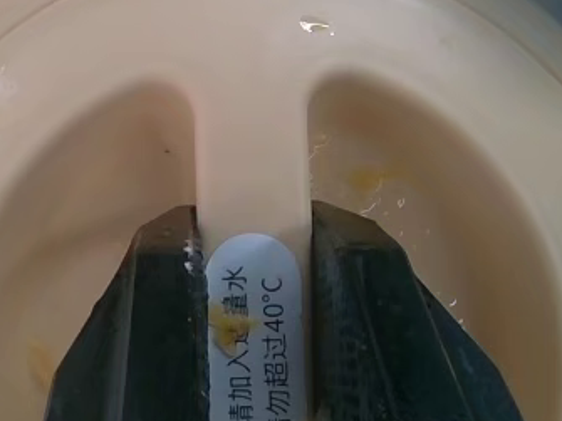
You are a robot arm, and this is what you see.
Looking at this photo, what's the depth of pixel x=462, y=249?
Answer:
11.2 cm or so.
Checking: how far is pixel x=291, y=252 from my camera right now?
Answer:
The camera is 8.9 cm from pixel x=291, y=252.
At what distance from the camera does pixel x=478, y=160 appear?
Answer:
I'd estimate 10.5 cm.
Roughly how far is pixel x=163, y=135 from pixel x=462, y=249 in the actual scene?
Answer:
About 5.1 cm apart.
If I'm looking through this camera, how far away is pixel x=76, y=220?
Answer:
10.5 cm.
Depth estimate for pixel x=163, y=135, please.
Answer:
10.3 cm, roughly.
